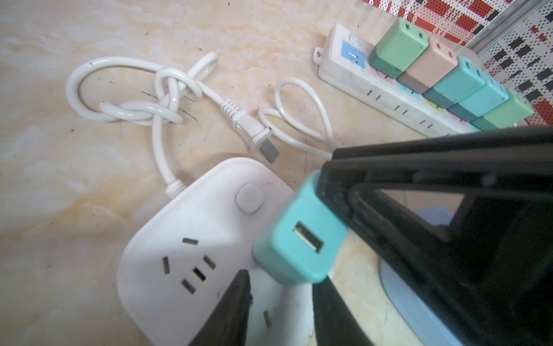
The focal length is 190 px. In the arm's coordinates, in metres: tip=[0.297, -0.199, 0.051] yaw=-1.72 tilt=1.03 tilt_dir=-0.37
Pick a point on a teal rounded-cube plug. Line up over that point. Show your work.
Teal rounded-cube plug: pixel (299, 239)
Where the gripper would land: (279, 280)
Offset right in the picture ≈ -0.003 m
Offset up in the picture ≈ 0.012 m
Picture right, in the arm's axes = (cos(yaw), sin(yaw)) = (cos(-1.72), sin(-1.72)) = (-0.149, -0.989)
Picture up, in the arm's axes = (-sin(yaw), cos(yaw)) = (0.989, -0.149)
Move = offset right × picture right + offset up × picture up = -0.003 × (-0.149, -0.989) + 0.012 × (0.989, -0.149) = (0.012, 0.001) m
New position = tip + move = (0.297, -0.199) + (0.012, 0.001) = (0.309, -0.198) m
Length of the move = √(0.012² + 0.001²) = 0.012 m
Lined up before the move (within 0.02 m)? 0.012 < 0.02, so yes
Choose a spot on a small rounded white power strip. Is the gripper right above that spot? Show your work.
Small rounded white power strip: pixel (185, 227)
Where the gripper would land: (279, 280)
Offset right in the picture ≈ -0.049 m
Offset up in the picture ≈ 0.023 m
Picture right, in the arm's axes = (cos(yaw), sin(yaw)) = (cos(-1.72), sin(-1.72)) = (-0.149, -0.989)
Picture up, in the arm's axes = (-sin(yaw), cos(yaw)) = (0.989, -0.149)
Move = offset right × picture right + offset up × picture up = -0.049 × (-0.149, -0.989) + 0.023 × (0.989, -0.149) = (0.030, 0.045) m
New position = tip + move = (0.297, -0.199) + (0.030, 0.045) = (0.327, -0.154) m
Length of the move = √(0.030² + 0.045²) = 0.054 m
Lined up (within 0.02 m)? 0.054 ≥ 0.02, so no
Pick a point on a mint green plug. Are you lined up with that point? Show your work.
Mint green plug: pixel (397, 47)
Where the gripper would land: (279, 280)
Offset right in the picture ≈ 0.129 m
Offset up in the picture ≈ 0.214 m
Picture right, in the arm's axes = (cos(yaw), sin(yaw)) = (cos(-1.72), sin(-1.72)) = (-0.149, -0.989)
Picture up, in the arm's axes = (-sin(yaw), cos(yaw)) = (0.989, -0.149)
Move = offset right × picture right + offset up × picture up = 0.129 × (-0.149, -0.989) + 0.214 × (0.989, -0.149) = (0.192, -0.159) m
New position = tip + move = (0.297, -0.199) + (0.192, -0.159) = (0.489, -0.358) m
Length of the move = √(0.192² + (-0.159)²) = 0.249 m
Lined up (within 0.02 m)? 0.249 ≥ 0.02, so no
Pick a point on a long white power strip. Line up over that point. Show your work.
Long white power strip: pixel (386, 95)
Where the gripper would land: (279, 280)
Offset right in the picture ≈ 0.143 m
Offset up in the picture ≈ 0.189 m
Picture right, in the arm's axes = (cos(yaw), sin(yaw)) = (cos(-1.72), sin(-1.72)) = (-0.149, -0.989)
Picture up, in the arm's axes = (-sin(yaw), cos(yaw)) = (0.989, -0.149)
Move = offset right × picture right + offset up × picture up = 0.143 × (-0.149, -0.989) + 0.189 × (0.989, -0.149) = (0.166, -0.170) m
New position = tip + move = (0.297, -0.199) + (0.166, -0.170) = (0.463, -0.369) m
Length of the move = √(0.166² + (-0.170)²) = 0.238 m
Lined up before the move (within 0.02 m)? 0.238 ≥ 0.02, so no
